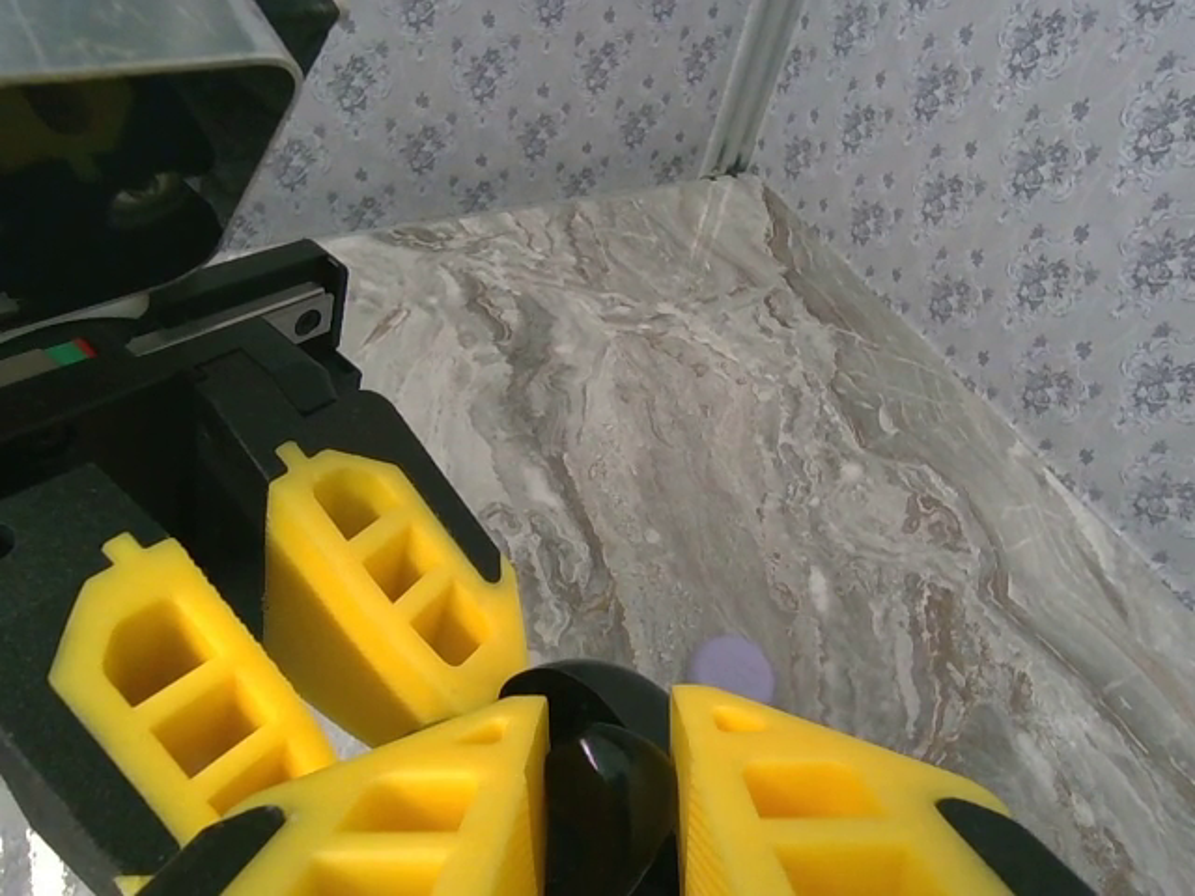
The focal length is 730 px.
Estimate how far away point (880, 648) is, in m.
0.46
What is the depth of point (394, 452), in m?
0.12
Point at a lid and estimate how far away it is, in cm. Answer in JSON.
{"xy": [598, 689], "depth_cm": 9.8}
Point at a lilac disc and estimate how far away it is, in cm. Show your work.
Pixel: (729, 661)
Edges: (695, 653), (776, 675)
Span in pixels = √((776 - 695)² + (675 - 653)²) = 84 px
Physical span ≈ 4.8 cm
Distance = focal length · physical span / span in pixels = 730 · 4.8 / 84 = 41.7 cm
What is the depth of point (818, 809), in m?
0.07
